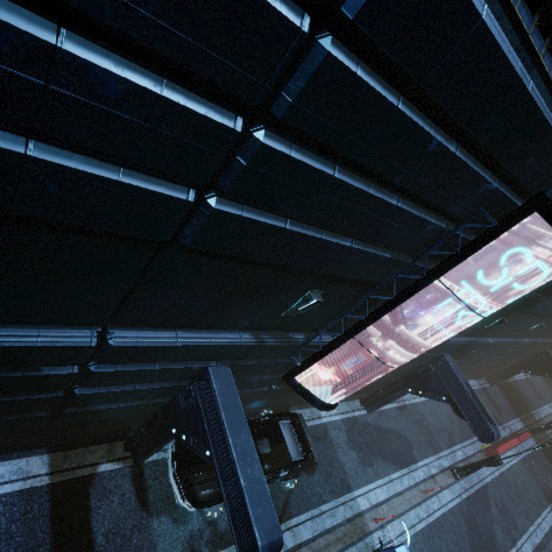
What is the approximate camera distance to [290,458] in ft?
37.9

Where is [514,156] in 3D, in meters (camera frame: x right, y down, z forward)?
(3.38, -1.70, 5.60)

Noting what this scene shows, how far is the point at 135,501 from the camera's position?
9.85m

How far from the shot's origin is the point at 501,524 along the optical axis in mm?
20095

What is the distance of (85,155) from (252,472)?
248 inches

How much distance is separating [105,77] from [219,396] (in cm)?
636

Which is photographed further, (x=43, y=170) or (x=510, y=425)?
(x=510, y=425)

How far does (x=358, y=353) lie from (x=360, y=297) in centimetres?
359

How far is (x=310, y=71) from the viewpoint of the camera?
331 cm

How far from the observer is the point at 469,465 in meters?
19.6

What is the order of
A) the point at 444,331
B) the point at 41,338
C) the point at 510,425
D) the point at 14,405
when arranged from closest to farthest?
the point at 41,338 → the point at 14,405 → the point at 444,331 → the point at 510,425

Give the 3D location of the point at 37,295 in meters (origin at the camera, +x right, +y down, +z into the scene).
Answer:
(-3.05, 0.25, 4.57)

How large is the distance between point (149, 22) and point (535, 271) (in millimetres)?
11689

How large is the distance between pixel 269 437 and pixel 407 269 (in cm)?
704

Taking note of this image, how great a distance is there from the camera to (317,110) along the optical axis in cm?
364

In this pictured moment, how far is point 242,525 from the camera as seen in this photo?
263 inches

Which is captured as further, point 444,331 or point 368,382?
point 368,382

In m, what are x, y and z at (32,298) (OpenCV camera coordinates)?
(-3.14, 0.30, 4.58)

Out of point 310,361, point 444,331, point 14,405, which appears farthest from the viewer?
point 444,331

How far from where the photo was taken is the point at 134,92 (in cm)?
285

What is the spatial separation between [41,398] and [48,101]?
5782 mm

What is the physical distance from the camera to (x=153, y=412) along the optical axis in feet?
32.7
